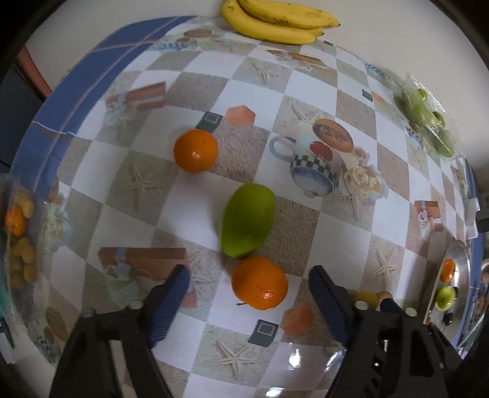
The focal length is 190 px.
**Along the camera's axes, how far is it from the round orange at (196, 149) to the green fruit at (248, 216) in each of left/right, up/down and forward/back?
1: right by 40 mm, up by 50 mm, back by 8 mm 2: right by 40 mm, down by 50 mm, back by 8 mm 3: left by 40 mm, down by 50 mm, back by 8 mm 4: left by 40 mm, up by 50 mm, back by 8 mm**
2

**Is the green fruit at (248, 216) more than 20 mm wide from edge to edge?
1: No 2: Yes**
2

